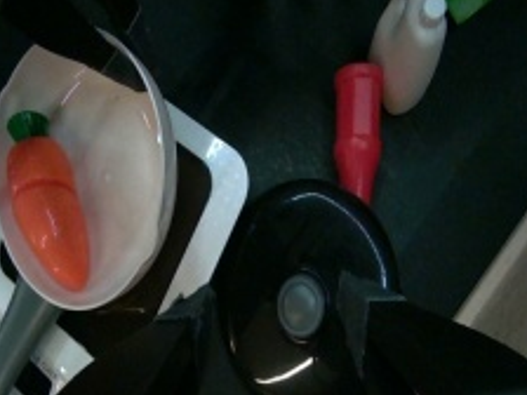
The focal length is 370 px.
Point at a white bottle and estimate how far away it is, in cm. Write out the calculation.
Pixel: (415, 50)
Edges: (375, 35), (438, 56)
Apparent size = sqrt((438 - 375)^2 + (56 - 35)^2) = 66 px
True size ≈ 4.0 cm
Distance from the camera = focal length * true size / apparent size = 370 * 4.0 / 66 = 22.4 cm
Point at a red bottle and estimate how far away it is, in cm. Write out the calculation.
Pixel: (361, 125)
Edges: (335, 132), (379, 132)
Apparent size = 379 - 335 = 44 px
True size ≈ 2.8 cm
Distance from the camera = focal length * true size / apparent size = 370 * 2.8 / 44 = 23.5 cm
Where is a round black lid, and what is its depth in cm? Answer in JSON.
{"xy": [304, 309], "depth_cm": 21.3}
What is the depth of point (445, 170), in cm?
24.7
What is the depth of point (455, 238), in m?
0.241
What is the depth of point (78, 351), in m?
0.235
